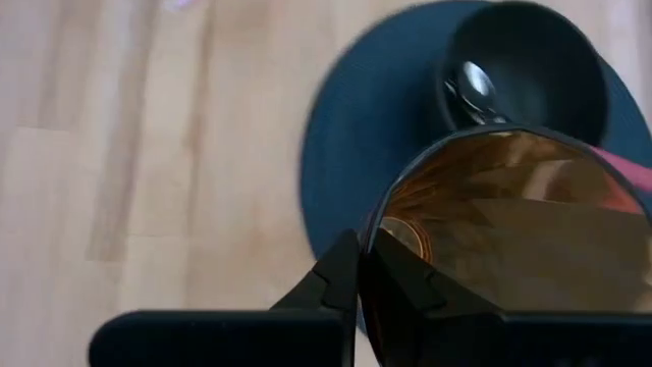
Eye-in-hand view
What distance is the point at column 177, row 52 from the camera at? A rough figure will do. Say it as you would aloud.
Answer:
Twenty-nine centimetres.
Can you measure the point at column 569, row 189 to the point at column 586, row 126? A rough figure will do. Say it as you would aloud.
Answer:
Twenty centimetres.
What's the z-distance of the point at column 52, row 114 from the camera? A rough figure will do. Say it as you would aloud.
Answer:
Twenty-six centimetres.
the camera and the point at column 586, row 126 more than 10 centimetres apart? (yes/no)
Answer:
Yes.
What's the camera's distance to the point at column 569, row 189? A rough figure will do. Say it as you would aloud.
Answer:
Twelve centimetres.
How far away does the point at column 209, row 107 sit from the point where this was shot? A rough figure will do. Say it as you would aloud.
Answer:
Twenty-eight centimetres.
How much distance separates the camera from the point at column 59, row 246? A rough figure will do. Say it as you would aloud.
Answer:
Twenty-five centimetres.
